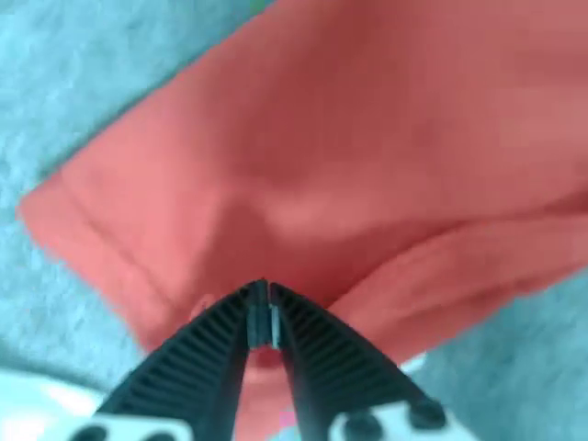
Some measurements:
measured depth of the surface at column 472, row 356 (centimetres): 18
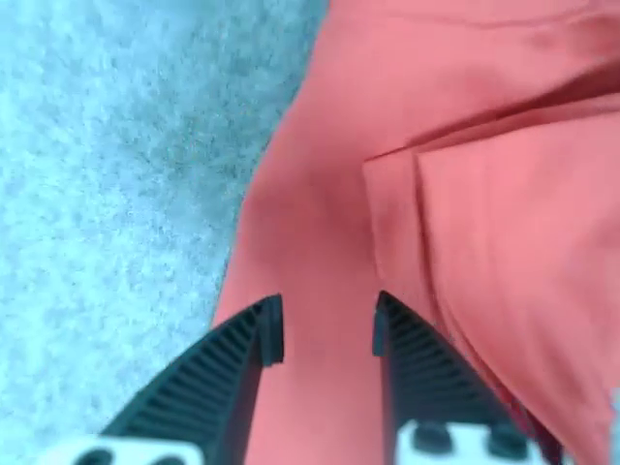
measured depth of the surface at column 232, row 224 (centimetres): 17
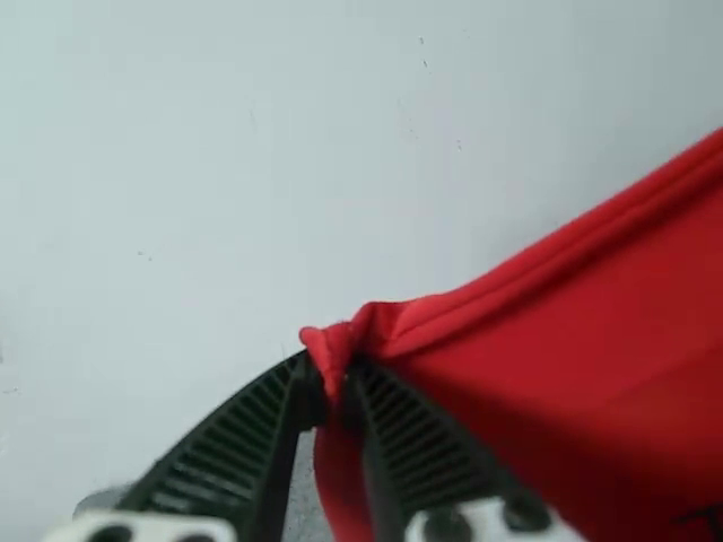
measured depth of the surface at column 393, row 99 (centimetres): 31
